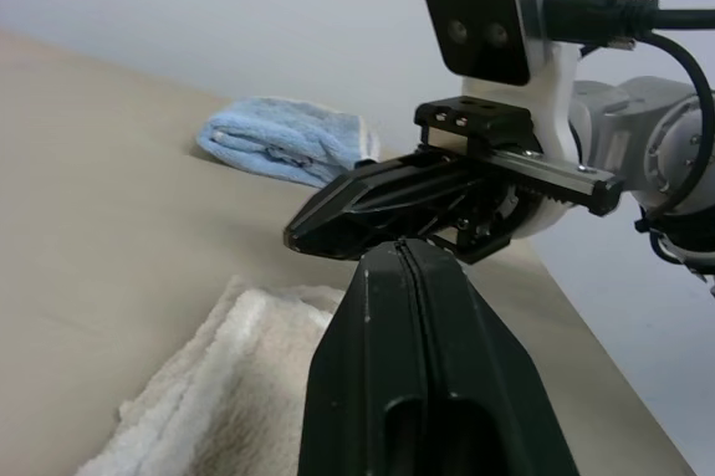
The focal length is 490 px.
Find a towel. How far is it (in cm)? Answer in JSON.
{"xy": [286, 139], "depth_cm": 40.7}
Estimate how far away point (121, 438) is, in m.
0.137
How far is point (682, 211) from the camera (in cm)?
25.7
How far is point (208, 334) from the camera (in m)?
0.194
